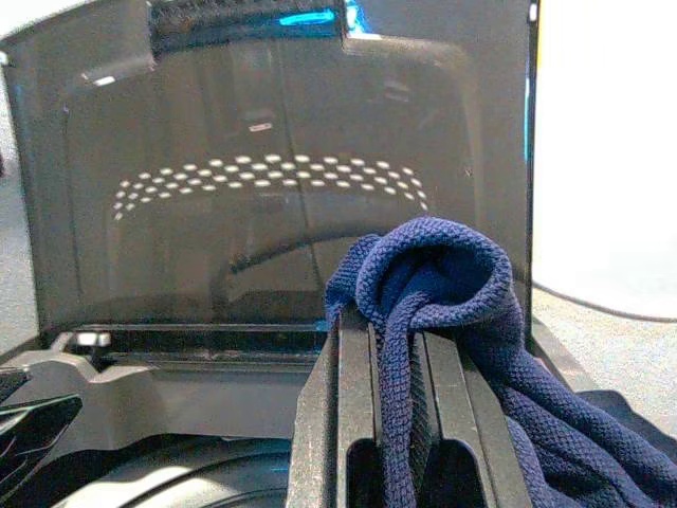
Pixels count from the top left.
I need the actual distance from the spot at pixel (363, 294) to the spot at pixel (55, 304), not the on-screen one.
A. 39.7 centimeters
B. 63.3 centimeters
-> A.
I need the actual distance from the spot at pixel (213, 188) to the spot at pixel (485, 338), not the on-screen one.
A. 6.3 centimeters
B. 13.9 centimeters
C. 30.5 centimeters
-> C.
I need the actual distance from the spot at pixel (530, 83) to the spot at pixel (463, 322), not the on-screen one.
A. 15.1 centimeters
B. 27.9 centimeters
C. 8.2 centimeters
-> B.
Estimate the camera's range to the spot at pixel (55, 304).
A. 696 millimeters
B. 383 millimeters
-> B.
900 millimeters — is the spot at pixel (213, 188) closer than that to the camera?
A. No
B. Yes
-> B.
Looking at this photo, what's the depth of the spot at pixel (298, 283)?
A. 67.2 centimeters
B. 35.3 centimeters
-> B.
